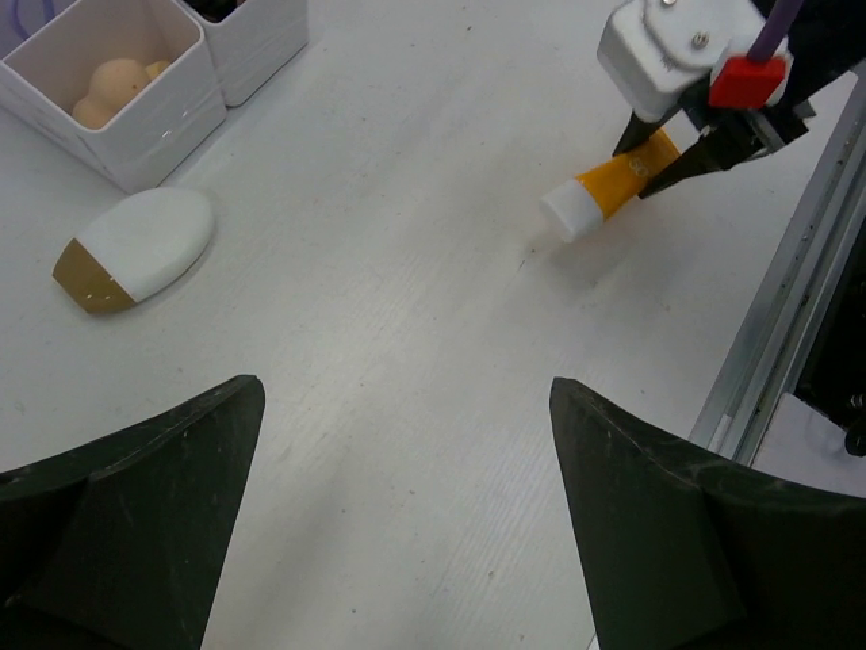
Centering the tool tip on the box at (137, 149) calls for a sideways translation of 167 millimeters to the left.
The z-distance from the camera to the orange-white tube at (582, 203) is 329 millimeters.
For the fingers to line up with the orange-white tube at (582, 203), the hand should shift 103 millimeters to the right.
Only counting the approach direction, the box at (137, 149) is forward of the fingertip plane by 200 millimeters.
